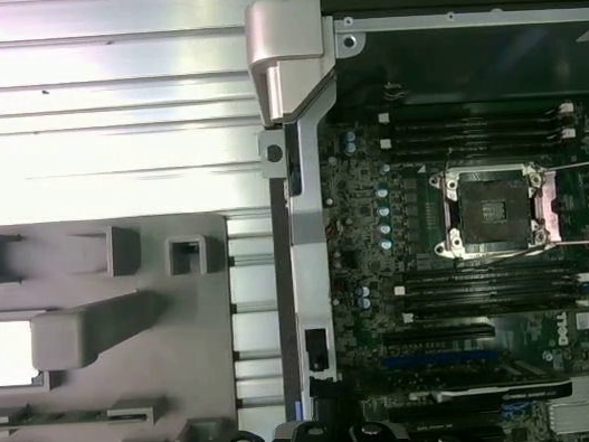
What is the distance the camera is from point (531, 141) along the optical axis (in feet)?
1.17

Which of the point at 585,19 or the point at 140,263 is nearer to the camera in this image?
the point at 585,19

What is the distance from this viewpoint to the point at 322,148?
14.27 inches

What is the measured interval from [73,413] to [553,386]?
36.2 centimetres

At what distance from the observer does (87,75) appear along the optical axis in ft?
1.27

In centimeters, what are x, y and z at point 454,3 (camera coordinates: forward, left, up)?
(21.3, -7.8, 10.5)

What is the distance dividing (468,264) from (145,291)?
266 mm

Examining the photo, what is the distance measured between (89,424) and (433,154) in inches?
13.67

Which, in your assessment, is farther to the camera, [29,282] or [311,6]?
[29,282]

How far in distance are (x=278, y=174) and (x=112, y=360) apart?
0.24m

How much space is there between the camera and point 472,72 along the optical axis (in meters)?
0.29

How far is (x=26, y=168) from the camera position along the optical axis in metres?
0.38

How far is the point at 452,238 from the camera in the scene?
0.35 metres

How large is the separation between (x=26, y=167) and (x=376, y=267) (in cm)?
30.7

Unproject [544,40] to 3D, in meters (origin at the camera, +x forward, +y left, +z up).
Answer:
(0.242, -0.140, 0.101)

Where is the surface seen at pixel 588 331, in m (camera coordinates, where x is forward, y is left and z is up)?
(0.351, -0.242, -0.091)

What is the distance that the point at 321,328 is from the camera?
0.20 metres

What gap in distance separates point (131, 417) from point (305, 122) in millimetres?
269

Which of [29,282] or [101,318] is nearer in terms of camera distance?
[101,318]

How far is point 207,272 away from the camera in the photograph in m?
0.33

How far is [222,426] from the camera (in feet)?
1.18

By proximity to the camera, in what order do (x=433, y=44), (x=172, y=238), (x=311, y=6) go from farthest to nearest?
1. (x=172, y=238)
2. (x=433, y=44)
3. (x=311, y=6)

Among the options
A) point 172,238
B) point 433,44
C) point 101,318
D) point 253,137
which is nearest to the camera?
point 433,44
